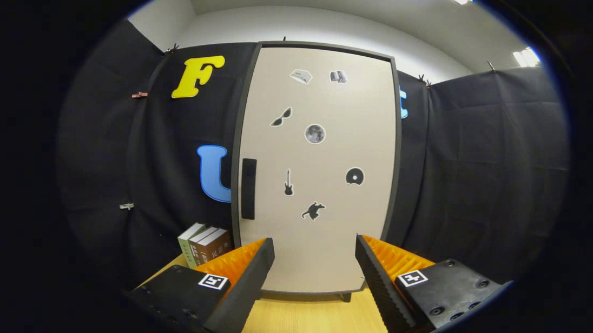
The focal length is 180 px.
Between pixel (342, 60) and pixel (214, 86), which is nearer the lens? Reply in plain English. -> In this photo, of pixel (214, 86) and pixel (342, 60), the one closer to the camera is pixel (342, 60).
Depth order question: does the closed cabinet door at (318, 172) come after pixel (405, 211) going away from the camera? -> no
what is distance of pixel (244, 68) to the camera
Reply in plain English. -> Pixel (244, 68) appears at a camera distance of 748 millimeters.
From the viewpoint of this shot, is pixel (435, 65) under 2300 millimeters away? -> yes
